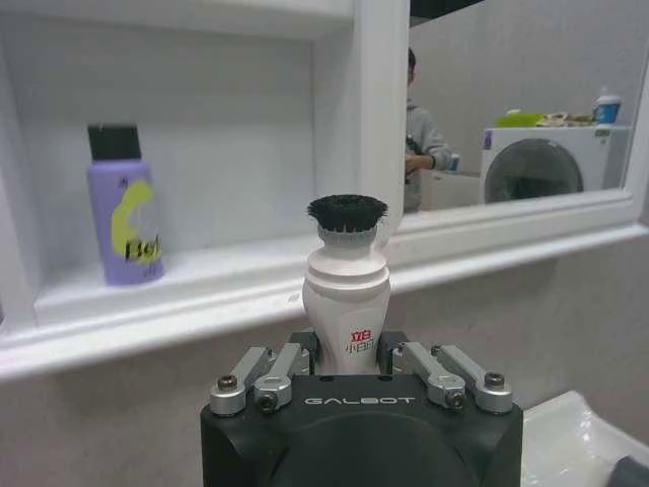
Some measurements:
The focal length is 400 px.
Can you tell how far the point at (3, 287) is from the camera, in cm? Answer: Around 24.7 centimeters.
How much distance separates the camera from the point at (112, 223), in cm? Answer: 27.9 centimeters.
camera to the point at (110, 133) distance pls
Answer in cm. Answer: Roughly 27.5 centimeters.
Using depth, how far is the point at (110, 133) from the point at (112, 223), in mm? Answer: It comes to 63 millimeters.
